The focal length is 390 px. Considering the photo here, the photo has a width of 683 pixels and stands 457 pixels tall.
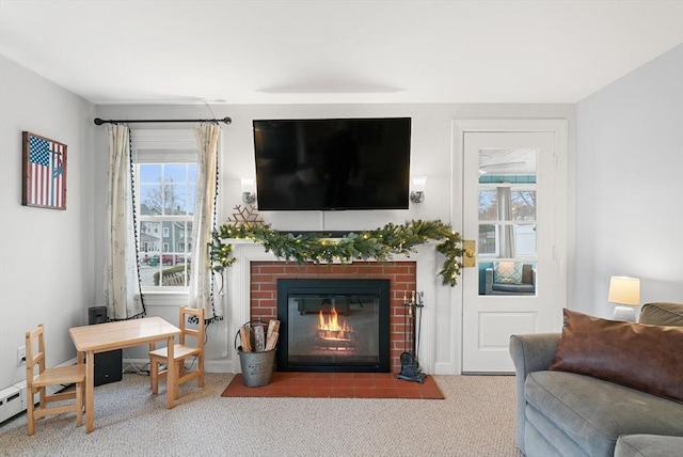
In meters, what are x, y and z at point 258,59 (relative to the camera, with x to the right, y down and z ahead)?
(-0.57, -1.18, 2.71)

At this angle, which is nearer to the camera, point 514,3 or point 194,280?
point 514,3

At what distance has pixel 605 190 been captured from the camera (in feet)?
10.3

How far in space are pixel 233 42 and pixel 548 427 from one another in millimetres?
2808

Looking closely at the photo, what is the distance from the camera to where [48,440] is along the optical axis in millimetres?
2398

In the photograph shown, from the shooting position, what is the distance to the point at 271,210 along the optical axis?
3459 millimetres

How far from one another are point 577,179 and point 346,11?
8.61 ft

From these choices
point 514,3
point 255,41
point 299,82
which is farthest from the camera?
point 299,82

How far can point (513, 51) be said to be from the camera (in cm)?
256

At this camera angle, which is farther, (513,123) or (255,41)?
(513,123)

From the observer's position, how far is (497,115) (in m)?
3.53

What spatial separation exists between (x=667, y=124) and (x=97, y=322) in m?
4.53

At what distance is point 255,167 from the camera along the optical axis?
3.44m

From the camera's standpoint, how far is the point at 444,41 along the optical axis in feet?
7.97

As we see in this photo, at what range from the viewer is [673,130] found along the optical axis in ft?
8.21

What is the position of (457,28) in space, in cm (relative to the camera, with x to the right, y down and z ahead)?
(68, -117, 227)

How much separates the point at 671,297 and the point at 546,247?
3.59 ft

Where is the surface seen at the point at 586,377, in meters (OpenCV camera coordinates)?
(1.25, 0.76, 1.98)

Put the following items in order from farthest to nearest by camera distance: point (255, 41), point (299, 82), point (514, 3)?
1. point (299, 82)
2. point (255, 41)
3. point (514, 3)

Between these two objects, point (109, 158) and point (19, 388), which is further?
point (109, 158)

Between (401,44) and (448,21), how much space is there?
35 cm

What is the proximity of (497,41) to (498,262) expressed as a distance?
1.92m

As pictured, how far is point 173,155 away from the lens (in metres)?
3.62
